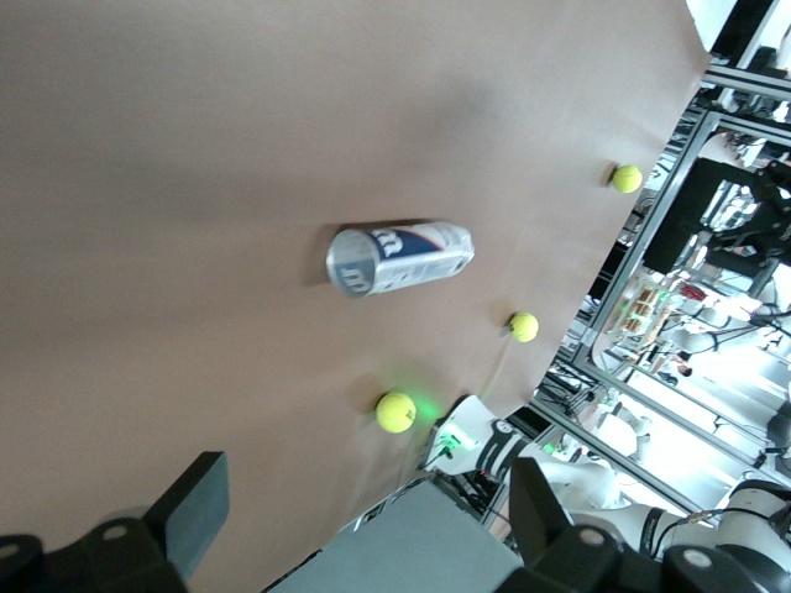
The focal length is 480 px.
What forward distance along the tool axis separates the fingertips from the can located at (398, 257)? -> roughly 39.0cm
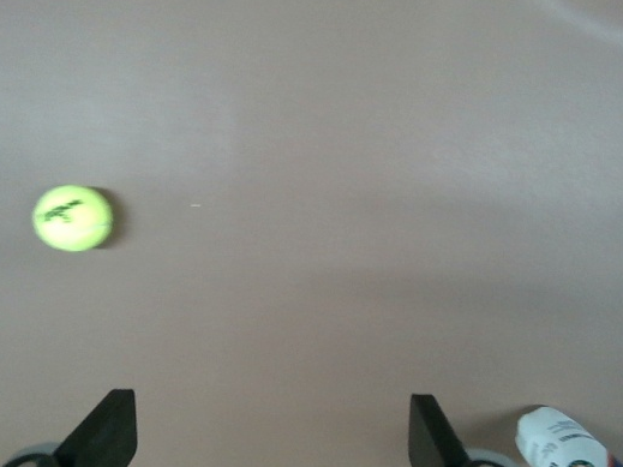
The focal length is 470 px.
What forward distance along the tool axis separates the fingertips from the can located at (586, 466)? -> roughly 28.2cm
